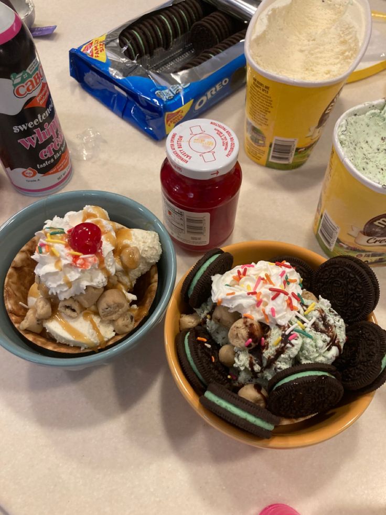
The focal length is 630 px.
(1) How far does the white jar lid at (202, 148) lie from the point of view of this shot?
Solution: About 18.6 in from the camera.
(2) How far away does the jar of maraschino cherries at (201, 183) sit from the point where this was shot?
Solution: About 18.6 in.
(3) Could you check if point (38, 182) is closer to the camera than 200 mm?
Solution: No.
